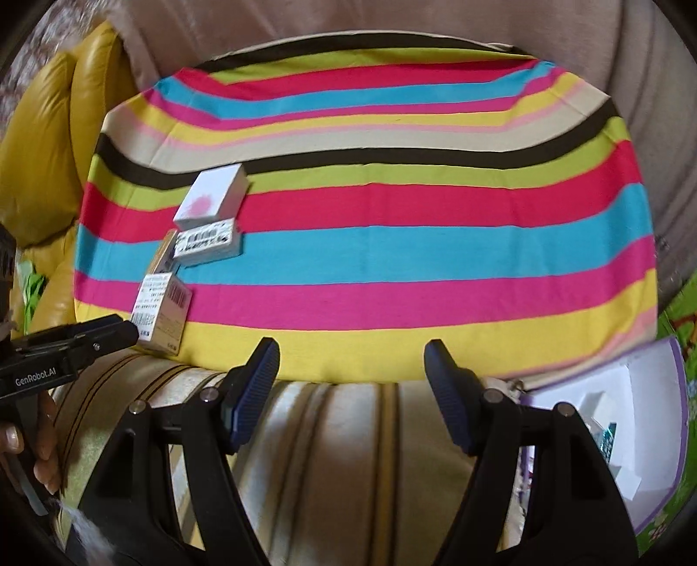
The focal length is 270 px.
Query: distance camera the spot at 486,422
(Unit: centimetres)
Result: 6.4
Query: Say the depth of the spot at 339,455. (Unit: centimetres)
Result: 11.4
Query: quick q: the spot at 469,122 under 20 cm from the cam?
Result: no
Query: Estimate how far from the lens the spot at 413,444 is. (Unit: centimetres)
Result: 11.8
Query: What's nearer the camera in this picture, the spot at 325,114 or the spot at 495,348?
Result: spot at 495,348
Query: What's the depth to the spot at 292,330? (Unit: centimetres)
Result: 21.1
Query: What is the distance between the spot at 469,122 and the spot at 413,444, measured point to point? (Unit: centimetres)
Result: 46.8
